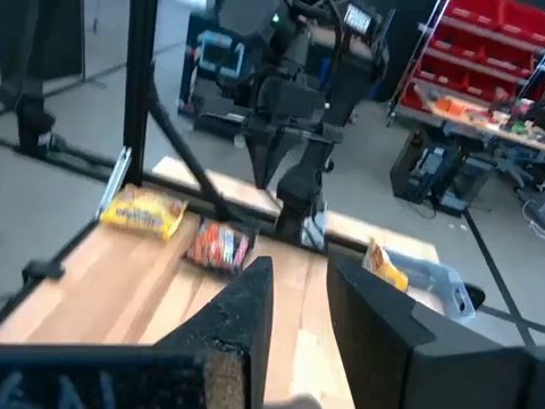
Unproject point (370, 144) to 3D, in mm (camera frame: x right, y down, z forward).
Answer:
(1007, -612, 3794)

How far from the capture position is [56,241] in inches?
65.66

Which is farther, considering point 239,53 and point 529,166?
point 529,166

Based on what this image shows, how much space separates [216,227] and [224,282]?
0.399 ft

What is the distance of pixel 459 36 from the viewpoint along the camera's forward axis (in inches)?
154.93

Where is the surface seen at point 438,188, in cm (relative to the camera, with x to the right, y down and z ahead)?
(134.3, -13.2, 298.7)

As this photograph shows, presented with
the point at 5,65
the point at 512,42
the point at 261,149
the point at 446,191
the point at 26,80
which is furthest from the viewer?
the point at 512,42

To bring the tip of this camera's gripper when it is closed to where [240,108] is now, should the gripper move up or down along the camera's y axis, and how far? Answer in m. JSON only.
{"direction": "up", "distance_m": 0.132}

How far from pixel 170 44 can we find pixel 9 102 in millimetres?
4112

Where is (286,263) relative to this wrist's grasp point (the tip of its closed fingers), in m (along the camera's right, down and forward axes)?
(0.021, 0.102, 0.651)

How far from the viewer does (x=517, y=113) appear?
9.643 feet

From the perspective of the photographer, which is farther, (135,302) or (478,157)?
(478,157)

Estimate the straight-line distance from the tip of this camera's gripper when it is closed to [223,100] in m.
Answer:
0.35

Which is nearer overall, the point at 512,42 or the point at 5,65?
the point at 5,65

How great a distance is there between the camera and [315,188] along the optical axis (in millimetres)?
727

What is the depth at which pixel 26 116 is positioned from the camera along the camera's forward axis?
73.6 centimetres

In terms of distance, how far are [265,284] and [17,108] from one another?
0.84 metres

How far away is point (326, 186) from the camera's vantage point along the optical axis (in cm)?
283.1

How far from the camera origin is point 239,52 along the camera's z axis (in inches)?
99.91

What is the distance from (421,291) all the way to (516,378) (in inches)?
32.77

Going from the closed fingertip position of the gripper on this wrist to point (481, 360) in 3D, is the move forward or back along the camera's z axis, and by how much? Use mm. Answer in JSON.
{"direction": "back", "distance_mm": 67}

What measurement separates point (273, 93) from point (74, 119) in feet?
8.58

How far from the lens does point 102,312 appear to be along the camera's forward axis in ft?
1.81

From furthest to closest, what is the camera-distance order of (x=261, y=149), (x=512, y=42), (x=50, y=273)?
(x=512, y=42)
(x=50, y=273)
(x=261, y=149)

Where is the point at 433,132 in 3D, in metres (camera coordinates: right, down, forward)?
(1.280, -0.575, 2.948)

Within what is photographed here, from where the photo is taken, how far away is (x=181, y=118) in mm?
3047

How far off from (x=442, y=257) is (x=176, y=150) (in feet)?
7.38
